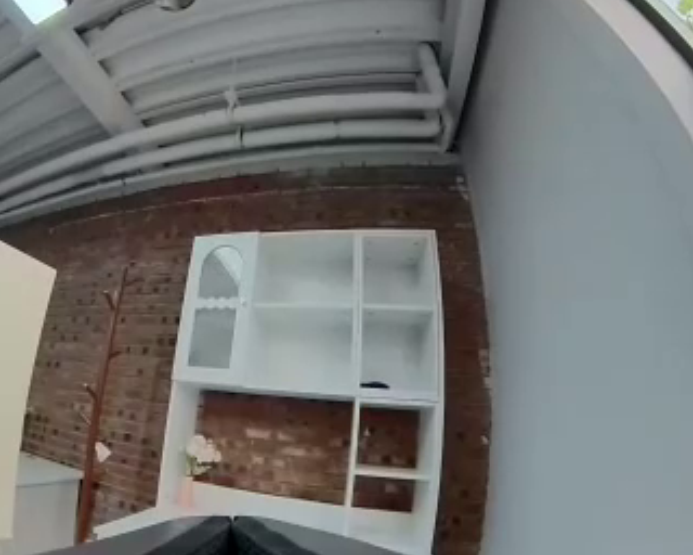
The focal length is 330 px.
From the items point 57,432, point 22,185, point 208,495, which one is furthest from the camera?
point 22,185

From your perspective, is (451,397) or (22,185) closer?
(451,397)

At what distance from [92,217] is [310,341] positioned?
1.800 m

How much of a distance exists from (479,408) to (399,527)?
60.4 centimetres

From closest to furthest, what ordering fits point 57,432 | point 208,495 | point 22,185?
point 208,495 < point 57,432 < point 22,185

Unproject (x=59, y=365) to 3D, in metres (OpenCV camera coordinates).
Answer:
(-1.671, 0.456, 1.397)

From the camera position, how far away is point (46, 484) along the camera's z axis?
0.818m

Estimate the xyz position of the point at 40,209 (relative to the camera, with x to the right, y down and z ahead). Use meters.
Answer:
(-2.325, -0.706, 1.908)

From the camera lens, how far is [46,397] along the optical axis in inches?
51.24

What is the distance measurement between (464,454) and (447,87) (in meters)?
1.659

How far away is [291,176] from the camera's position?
1926mm

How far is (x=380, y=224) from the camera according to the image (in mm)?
1778

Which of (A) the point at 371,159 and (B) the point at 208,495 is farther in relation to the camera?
(A) the point at 371,159

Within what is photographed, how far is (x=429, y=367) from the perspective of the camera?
3.949 ft

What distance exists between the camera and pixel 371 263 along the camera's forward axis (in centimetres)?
155.6

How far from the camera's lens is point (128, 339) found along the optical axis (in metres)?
1.486

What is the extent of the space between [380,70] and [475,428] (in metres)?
1.830

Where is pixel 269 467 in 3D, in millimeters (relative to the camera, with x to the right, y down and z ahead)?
(-293, 814, 1241)

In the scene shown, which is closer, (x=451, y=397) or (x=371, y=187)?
(x=451, y=397)

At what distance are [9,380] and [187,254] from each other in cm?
160.7

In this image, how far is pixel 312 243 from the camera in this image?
142.6 centimetres

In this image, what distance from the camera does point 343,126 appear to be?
1660mm

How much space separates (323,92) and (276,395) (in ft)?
5.597
